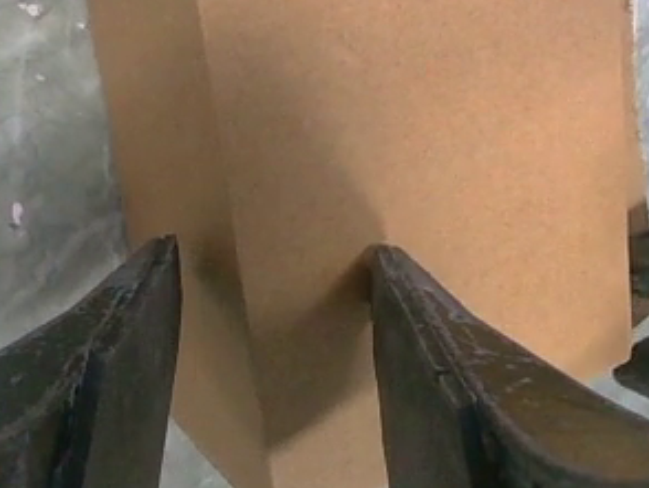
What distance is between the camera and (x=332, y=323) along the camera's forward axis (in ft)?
0.493

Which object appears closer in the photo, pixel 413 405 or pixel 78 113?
pixel 413 405

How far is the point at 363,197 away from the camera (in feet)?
0.485

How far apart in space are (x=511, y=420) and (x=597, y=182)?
0.351ft

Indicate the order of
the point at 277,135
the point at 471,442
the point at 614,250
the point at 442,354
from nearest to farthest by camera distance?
the point at 471,442, the point at 442,354, the point at 277,135, the point at 614,250

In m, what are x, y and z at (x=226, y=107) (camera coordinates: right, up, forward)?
(-0.015, 0.021, 0.131)

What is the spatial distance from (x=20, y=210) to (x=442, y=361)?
0.100m

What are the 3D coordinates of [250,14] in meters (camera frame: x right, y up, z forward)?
(-0.011, 0.035, 0.129)

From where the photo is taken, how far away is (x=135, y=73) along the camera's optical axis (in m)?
0.152

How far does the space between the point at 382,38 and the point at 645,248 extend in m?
0.088

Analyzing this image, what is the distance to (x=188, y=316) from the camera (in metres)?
0.161

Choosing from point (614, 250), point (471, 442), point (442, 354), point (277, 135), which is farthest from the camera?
point (614, 250)

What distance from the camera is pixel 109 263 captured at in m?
0.180

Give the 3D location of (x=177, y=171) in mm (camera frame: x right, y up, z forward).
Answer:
(-25, 13, 147)

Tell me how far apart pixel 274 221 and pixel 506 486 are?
0.075 m

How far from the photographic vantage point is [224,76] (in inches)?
5.08

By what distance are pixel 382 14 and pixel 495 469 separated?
87mm

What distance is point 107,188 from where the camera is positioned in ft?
0.577

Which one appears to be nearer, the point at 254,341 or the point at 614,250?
the point at 254,341

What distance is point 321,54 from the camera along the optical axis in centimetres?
13.7

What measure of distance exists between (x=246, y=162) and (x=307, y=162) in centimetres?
1.1

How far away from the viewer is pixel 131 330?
0.111 metres
